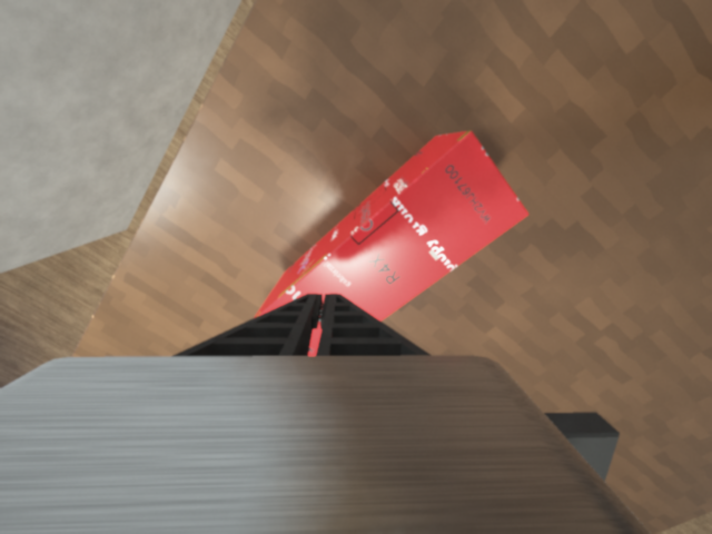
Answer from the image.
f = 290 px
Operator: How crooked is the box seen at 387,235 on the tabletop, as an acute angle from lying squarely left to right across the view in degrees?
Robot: 42 degrees
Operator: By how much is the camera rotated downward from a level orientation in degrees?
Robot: 67 degrees
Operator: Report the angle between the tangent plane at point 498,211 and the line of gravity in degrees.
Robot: 90 degrees
